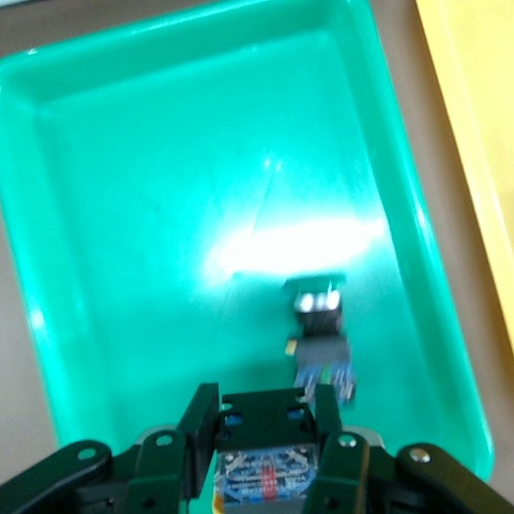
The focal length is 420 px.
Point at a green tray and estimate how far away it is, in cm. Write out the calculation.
Position in the image: (192, 160)
Opposite edges: (29, 319), (428, 221)
Size in the image = √((428 - 29)² + (319 - 221)²) = 411 px
True size ≈ 25.2 cm
Distance from the camera = focal length · true size / size in the image = 420 · 25.2 / 411 = 25.8 cm
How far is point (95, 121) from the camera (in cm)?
28.0
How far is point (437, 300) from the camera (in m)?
0.255
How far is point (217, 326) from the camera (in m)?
0.274
